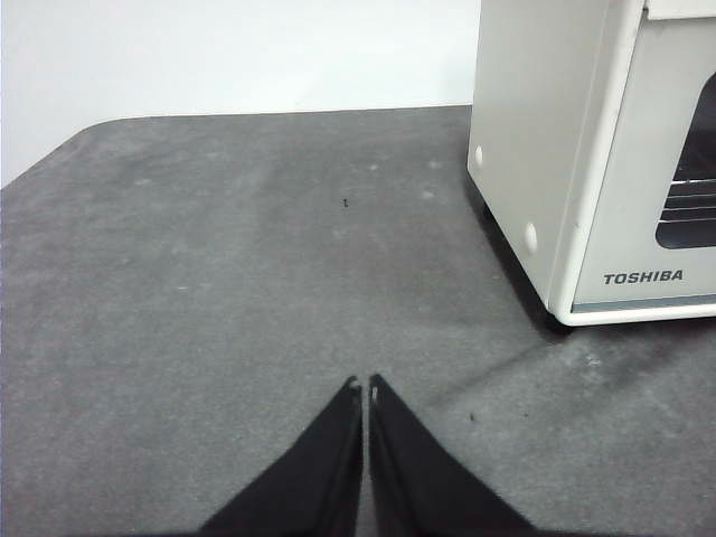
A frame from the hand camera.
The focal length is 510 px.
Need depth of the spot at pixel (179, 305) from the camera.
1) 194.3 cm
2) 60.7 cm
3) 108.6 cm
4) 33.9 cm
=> 4
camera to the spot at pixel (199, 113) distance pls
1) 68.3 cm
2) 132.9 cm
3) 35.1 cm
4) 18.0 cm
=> 1
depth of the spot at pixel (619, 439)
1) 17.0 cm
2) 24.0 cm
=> 2
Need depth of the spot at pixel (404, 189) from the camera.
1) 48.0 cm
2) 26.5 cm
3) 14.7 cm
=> 1
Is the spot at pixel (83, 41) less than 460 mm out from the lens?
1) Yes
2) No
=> 2
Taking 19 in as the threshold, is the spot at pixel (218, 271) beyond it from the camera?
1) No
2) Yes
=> 1
